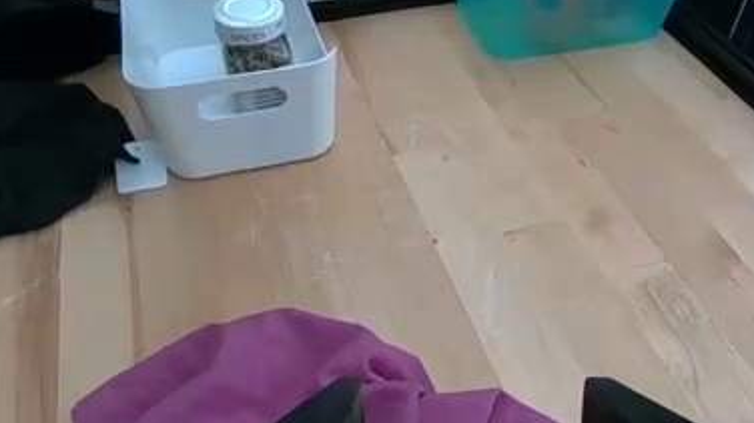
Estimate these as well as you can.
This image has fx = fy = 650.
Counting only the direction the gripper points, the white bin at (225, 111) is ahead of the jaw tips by 35.1 centimetres.
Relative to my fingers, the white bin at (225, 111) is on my left.
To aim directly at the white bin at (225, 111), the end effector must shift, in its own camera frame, up.
